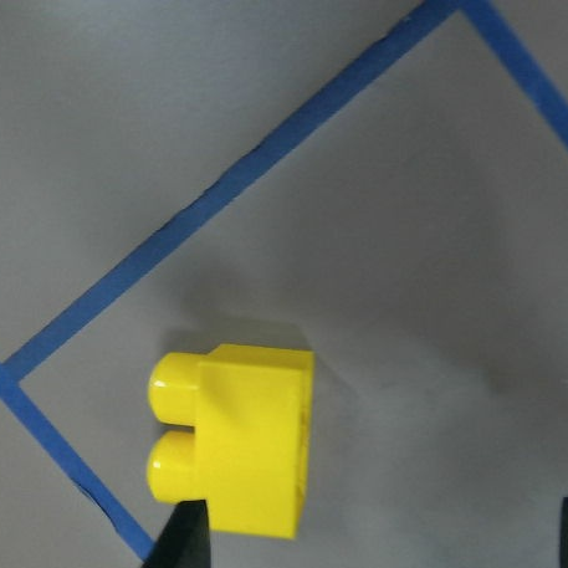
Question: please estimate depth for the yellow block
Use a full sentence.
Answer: The estimated depth of the yellow block from the camera is 187mm.

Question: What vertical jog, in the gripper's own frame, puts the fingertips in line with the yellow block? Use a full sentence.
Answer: In the wrist view, the vertical jog that puts the tool tip in line with the yellow block is 23mm up.

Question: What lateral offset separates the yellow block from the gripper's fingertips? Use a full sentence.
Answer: The left-right offset of the yellow block with respect to the end effector is 45mm left.

